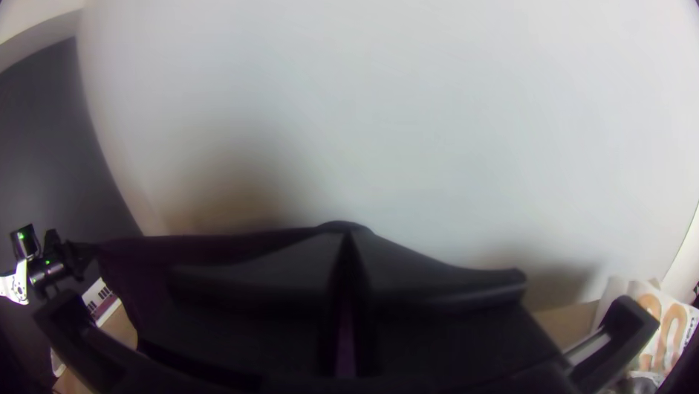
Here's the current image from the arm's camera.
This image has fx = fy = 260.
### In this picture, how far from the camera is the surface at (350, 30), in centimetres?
The camera is 19.0 cm from the surface at (350, 30).

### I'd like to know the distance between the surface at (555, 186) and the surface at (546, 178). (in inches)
About 1.0 in.

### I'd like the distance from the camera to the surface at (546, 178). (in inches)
Estimated at 9.6 in.

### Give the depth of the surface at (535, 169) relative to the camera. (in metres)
About 0.239 m.

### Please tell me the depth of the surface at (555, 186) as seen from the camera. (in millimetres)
Somewhere near 248 mm.

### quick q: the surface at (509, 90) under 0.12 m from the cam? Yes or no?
no

